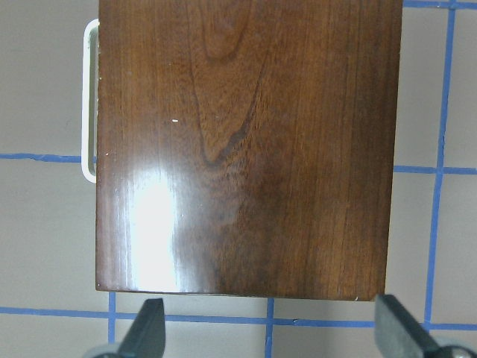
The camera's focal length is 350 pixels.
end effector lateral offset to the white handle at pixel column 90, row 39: 17.3 cm left
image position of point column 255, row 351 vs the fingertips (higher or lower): lower
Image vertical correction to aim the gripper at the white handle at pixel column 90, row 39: up
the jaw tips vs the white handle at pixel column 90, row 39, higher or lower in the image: lower
